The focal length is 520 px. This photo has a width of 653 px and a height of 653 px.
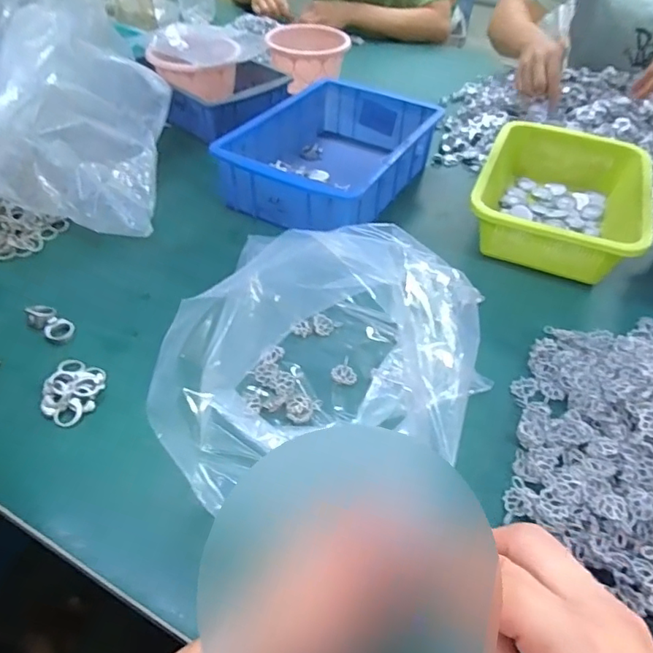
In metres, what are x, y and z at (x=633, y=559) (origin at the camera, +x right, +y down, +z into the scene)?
(0.209, 0.159, 0.353)

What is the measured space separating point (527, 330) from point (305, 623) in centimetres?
39.3

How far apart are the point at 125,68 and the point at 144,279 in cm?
34.6

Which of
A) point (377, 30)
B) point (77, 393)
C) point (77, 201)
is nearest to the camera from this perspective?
point (77, 393)

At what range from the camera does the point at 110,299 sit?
55.6cm

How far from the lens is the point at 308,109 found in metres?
0.788

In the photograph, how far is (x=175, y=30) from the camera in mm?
808

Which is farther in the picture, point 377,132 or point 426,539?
point 377,132

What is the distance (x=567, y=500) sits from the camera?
15.19 inches

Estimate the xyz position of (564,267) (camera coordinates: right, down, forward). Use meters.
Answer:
(0.276, -0.068, 0.603)

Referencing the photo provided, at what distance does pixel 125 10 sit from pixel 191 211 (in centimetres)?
74.6

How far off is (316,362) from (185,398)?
0.524ft

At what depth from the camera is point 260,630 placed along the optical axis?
0.813 ft

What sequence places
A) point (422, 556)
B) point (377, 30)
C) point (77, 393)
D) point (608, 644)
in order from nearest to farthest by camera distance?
point (608, 644)
point (422, 556)
point (77, 393)
point (377, 30)

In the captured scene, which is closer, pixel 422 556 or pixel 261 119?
pixel 422 556

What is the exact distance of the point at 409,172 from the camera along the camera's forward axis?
2.404ft

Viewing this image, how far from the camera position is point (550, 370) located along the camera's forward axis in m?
0.494

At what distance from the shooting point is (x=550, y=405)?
0.475 metres

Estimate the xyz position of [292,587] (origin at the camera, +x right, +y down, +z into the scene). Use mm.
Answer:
(-17, 129, 256)

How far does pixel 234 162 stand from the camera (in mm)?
640

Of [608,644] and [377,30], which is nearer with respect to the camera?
[608,644]

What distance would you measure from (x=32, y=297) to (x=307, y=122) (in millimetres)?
467

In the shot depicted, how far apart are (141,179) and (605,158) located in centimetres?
64.5
